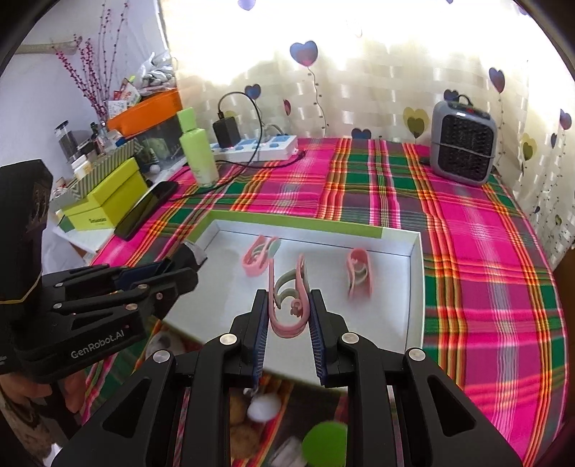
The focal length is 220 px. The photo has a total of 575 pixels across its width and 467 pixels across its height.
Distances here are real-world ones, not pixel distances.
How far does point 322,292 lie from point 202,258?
11.0 cm

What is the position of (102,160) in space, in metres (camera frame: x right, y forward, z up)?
(-0.410, 0.345, 0.182)

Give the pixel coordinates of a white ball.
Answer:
(263, 408)

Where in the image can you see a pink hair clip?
[289, 305]

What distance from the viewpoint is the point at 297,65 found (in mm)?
371

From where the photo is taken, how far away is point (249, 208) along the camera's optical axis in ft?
1.017

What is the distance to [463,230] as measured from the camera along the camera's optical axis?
21.2cm

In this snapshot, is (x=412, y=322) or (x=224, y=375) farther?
(x=412, y=322)

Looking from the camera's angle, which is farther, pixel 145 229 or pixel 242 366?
pixel 145 229

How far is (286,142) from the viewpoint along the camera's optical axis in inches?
16.23

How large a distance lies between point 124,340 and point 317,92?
53.0cm

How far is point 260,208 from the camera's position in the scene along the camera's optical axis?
0.305 meters

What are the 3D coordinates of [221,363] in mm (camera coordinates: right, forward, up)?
(-22, 65, -41)

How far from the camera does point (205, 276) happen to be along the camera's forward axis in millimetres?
236

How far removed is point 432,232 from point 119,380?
1.293ft

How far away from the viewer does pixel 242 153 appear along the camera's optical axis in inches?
16.64

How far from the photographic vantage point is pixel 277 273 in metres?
0.222

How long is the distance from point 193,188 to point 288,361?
36.5 cm

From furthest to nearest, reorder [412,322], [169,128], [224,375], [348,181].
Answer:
[169,128], [348,181], [412,322], [224,375]
